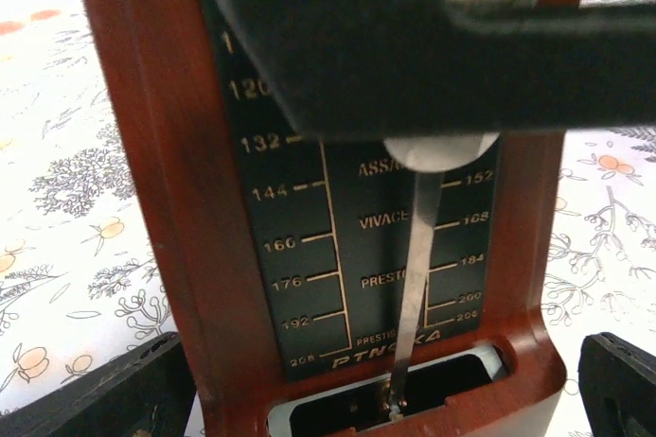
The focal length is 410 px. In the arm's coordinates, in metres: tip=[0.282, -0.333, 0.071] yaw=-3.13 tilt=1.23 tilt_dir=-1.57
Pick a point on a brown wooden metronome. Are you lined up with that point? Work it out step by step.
Brown wooden metronome: at (276, 207)
Spot straight below the gripper: (388, 356)
Offset right in the picture ≈ -0.017 m
Offset up in the picture ≈ -0.002 m
Picture right, in the arm's axes = (cos(yaw), sin(yaw)) = (cos(-3.13), sin(-3.13)) = (-1.000, -0.012)
Picture up, in the arm's axes = (-sin(yaw), cos(yaw)) = (0.012, -1.000)
Move = offset right × picture right + offset up × picture up = -0.017 × (-1.000, -0.012) + (-0.002) × (0.012, -1.000) = (0.017, 0.002) m
Goal = tip + move = (0.282, -0.333) + (0.017, 0.002) = (0.299, -0.331) m
Distance to move = √(0.017² + 0.002²) = 0.017 m
Lined up (within 0.02 m)? 0.017 < 0.02, so yes
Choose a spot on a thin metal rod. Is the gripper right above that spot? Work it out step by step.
Thin metal rod: at (416, 264)
Spot straight below the gripper: (388, 356)
Offset right in the picture ≈ 0.004 m
Offset up in the picture ≈ -0.002 m
Picture right, in the arm's axes = (cos(yaw), sin(yaw)) = (cos(-3.13), sin(-3.13)) = (-1.000, -0.012)
Picture up, in the arm's axes = (-sin(yaw), cos(yaw)) = (0.012, -1.000)
Move = offset right × picture right + offset up × picture up = 0.004 × (-1.000, -0.012) + (-0.002) × (0.012, -1.000) = (-0.004, 0.002) m
Goal = tip + move = (0.282, -0.333) + (-0.004, 0.002) = (0.278, -0.331) m
Distance to move = √((-0.004)² + 0.002²) = 0.004 m
Lined up (within 0.02 m)? 0.004 < 0.02, so yes
